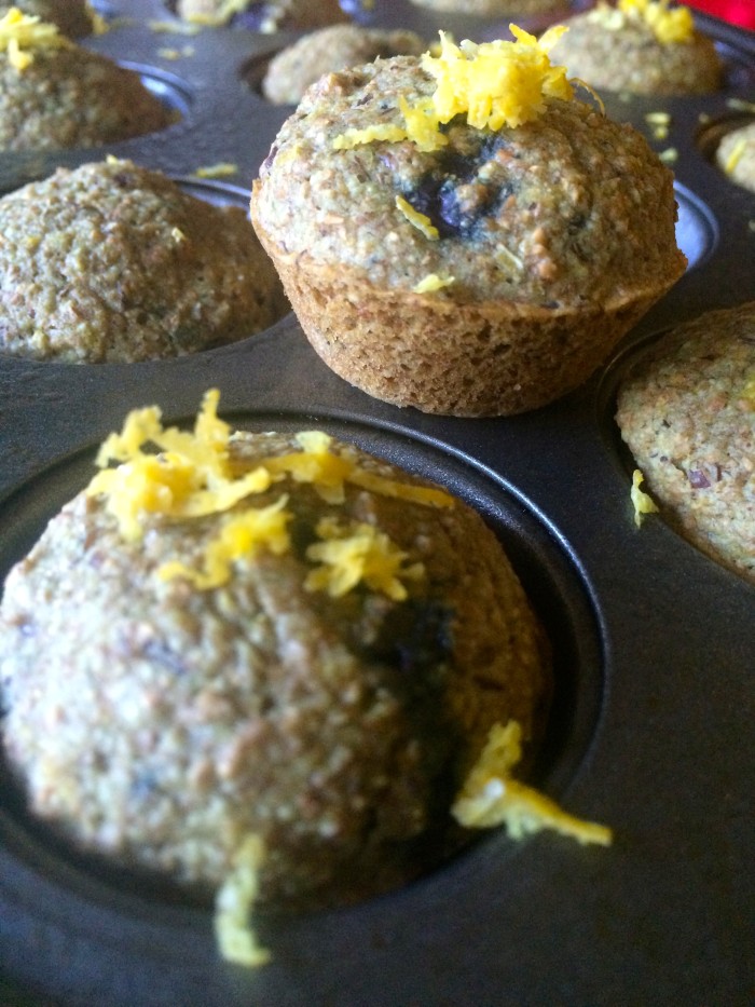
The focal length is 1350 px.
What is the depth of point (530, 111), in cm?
15.6
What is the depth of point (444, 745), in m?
0.129
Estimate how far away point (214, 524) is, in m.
0.130
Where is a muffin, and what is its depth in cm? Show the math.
Location: (465, 229)
Endpoints: (255, 187), (682, 271)
Size in pixels = sqrt((682 - 255)**2 + (271 - 187)**2) = 435 px
True size ~ 5.0 cm
Depth = focal length * true size / size in pixels = 1350 * 5.0 / 435 = 15.5 cm
